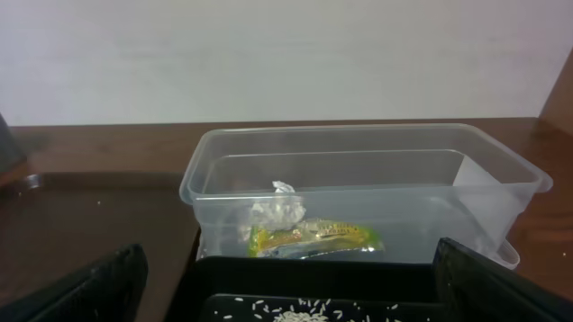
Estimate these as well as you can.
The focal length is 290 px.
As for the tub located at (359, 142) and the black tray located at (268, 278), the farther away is the tub.
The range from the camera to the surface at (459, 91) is 599 millimetres.
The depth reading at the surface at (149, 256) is 305 millimetres.
